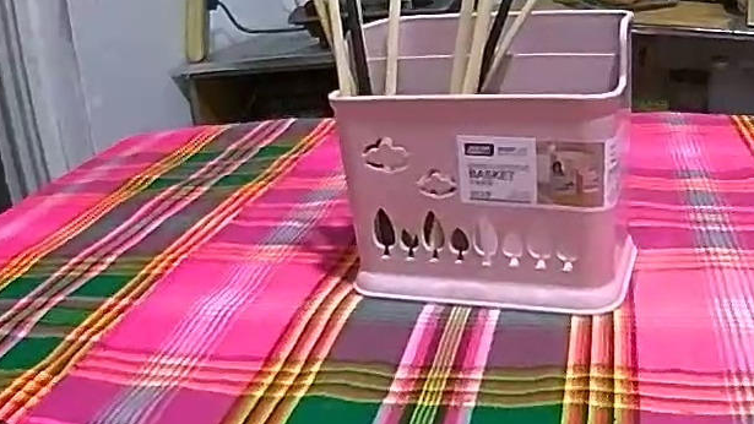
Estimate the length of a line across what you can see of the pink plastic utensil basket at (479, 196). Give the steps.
Real size ≈ 14.2 cm
Opposite edges: (344, 167), (625, 160)
Size in the image = √((625 - 344)² + (167 - 160)²) = 281 px
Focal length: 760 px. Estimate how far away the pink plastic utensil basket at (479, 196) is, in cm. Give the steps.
Distance = focal length × real size / size in the image = 760 × 14.2 / 281 = 38.4 cm
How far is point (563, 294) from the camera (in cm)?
37.3
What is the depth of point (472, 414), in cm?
30.6
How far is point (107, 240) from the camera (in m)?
0.531
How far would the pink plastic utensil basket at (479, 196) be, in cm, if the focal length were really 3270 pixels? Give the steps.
Distance = focal length × real size / size in the image = 3270 × 14.2 / 281 = 165.2 cm
